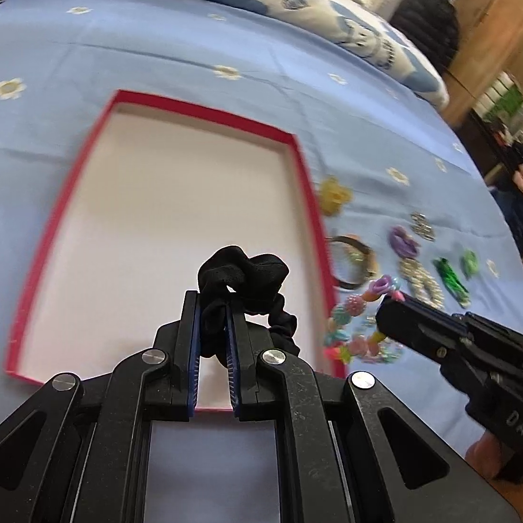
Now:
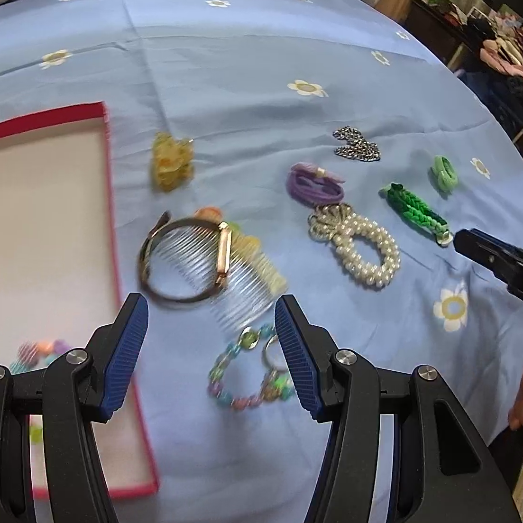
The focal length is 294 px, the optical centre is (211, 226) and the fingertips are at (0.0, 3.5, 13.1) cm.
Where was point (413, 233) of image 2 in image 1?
[447, 292]
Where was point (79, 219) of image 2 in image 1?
[276, 211]
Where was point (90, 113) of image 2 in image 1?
[280, 138]
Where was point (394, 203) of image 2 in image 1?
[440, 270]
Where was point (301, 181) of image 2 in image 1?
[396, 238]
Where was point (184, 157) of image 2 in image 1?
[346, 198]
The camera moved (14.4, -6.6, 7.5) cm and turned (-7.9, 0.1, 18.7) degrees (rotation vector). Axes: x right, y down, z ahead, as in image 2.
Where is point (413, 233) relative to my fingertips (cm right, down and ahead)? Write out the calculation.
Match in image 1: (447, 292)
Lens distortion: too large to triangulate
Depth by eye ≈ 23.2 cm
Right of the camera ≈ 19.3 cm
Down from the camera ≈ 0.6 cm
From the fingertips = (right, down, depth) − fingertips = (19.3, 0.6, 23.2) − (0.0, 3.5, 13.1) = (19.3, -2.9, 10.1) cm
Between the fingers? no
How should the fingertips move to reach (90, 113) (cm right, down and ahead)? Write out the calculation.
Match in image 1: (280, 138)
Lens distortion: too large to triangulate
Depth by eye ≈ 23.4 cm
Right of the camera ≈ -10.9 cm
Down from the camera ≈ -10.2 cm
From the fingertips = (right, down, depth) − fingertips = (-10.9, -10.2, 23.4) − (0.0, 3.5, 13.1) = (-10.9, -13.7, 10.3) cm
Between the fingers? no
